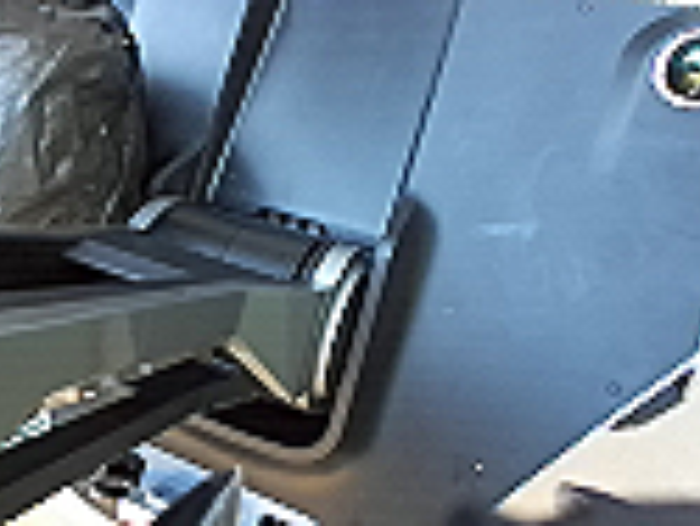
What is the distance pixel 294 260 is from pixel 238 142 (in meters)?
0.197

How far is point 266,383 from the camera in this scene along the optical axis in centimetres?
30.4

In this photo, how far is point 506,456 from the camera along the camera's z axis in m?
0.374

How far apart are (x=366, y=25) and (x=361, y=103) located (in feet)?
0.262

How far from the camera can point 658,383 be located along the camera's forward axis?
0.359 metres

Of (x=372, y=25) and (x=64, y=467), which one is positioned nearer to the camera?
(x=64, y=467)

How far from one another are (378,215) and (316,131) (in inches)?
4.06

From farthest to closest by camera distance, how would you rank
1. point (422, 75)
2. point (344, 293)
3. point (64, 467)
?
point (422, 75) → point (344, 293) → point (64, 467)

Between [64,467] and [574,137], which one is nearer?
[64,467]

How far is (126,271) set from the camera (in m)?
0.254

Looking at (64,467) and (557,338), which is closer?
(64,467)

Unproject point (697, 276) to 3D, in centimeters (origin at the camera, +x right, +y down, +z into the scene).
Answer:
(24.0, 1.0, 35.9)

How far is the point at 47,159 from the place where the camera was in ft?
1.073

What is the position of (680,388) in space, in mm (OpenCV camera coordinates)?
(234, 90, 368)

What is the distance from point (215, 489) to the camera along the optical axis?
106 millimetres

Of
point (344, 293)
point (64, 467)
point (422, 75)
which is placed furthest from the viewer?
point (422, 75)

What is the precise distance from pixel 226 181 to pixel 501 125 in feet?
0.814

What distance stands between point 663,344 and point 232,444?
33.0 cm

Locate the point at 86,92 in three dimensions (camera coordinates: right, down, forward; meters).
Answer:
(-0.181, -0.118, 0.339)

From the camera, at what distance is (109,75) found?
36.1 centimetres

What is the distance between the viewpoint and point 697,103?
36.1 cm

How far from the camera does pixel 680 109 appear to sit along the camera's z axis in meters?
0.365

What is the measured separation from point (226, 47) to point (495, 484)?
43.5 centimetres
